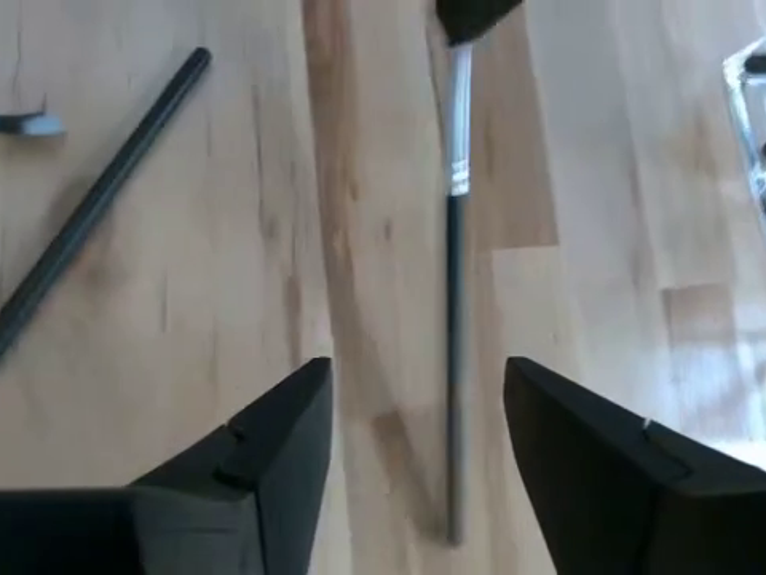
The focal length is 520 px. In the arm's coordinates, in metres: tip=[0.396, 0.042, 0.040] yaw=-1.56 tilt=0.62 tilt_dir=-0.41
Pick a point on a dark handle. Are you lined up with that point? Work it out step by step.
Dark handle: at (19, 309)
Where the gripper would land if lowered vertically: (365, 380)
Error right in the picture ≈ -0.091 m
Error up in the picture ≈ 0.016 m
Picture right, in the arm's axes = (cos(yaw), sin(yaw)) = (cos(-1.56), sin(-1.56)) = (0.011, -1.000)
Picture up, in the arm's axes = (-sin(yaw), cos(yaw)) = (1.000, 0.011)
Move = error right · picture right + error up · picture up = -0.091 · (0.011, -1.000) + 0.016 · (1.000, 0.011) = (0.015, 0.091) m
Goal = tip + move = (0.396, 0.042) + (0.015, 0.091) = (0.411, 0.133) m
Length of the move = √(0.015² + 0.091²) = 0.092 m
Lined up (within 0.02 m)? 0.092 ≥ 0.02, so no
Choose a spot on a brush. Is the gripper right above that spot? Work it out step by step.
Brush: at (461, 26)
Where the gripper would land if lowered vertically: (365, 380)
Error right in the picture ≈ 0.012 m
Error up in the picture ≈ 0.091 m
Picture right, in the arm's axes = (cos(yaw), sin(yaw)) = (cos(-1.56), sin(-1.56)) = (0.011, -1.000)
Picture up, in the arm's axes = (-sin(yaw), cos(yaw)) = (1.000, 0.011)
Move = error right · picture right + error up · picture up = 0.012 · (0.011, -1.000) + 0.091 · (1.000, 0.011) = (0.091, -0.011) m
Goal = tip + move = (0.396, 0.042) + (0.091, -0.011) = (0.487, 0.031) m
Length of the move = √(0.091² + (-0.011)²) = 0.092 m
Lined up (within 0.02 m)? 0.092 ≥ 0.02, so no
